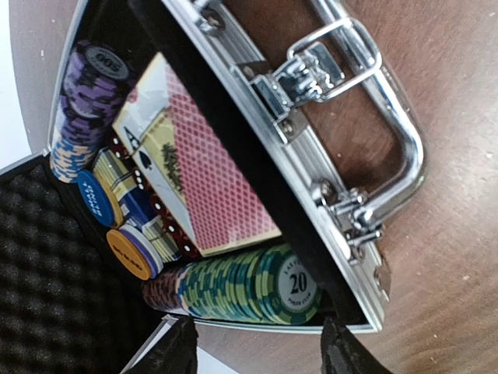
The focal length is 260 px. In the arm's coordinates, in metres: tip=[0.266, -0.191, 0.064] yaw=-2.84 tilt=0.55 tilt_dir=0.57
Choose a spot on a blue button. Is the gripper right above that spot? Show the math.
Blue button: at (94, 195)
Spot straight below the gripper: (282, 295)
Gap right in the image ≈ -0.152 m
Gap up in the image ≈ 0.004 m
Image right, in the arm's axes = (cos(yaw), sin(yaw)) = (cos(-2.84), sin(-2.84)) = (-0.955, -0.297)
Image up, in the arm's axes = (-sin(yaw), cos(yaw)) = (0.297, -0.955)
Move = gap right × image right + gap up × image up = -0.152 × (-0.955, -0.297) + 0.004 × (0.297, -0.955) = (0.146, 0.041) m
Target = tip + move = (0.266, -0.191) + (0.146, 0.041) = (0.412, -0.150) m
Length of the move = √(0.146² + 0.041²) = 0.152 m
Lined up (within 0.02 m)? 0.152 ≥ 0.02, so no
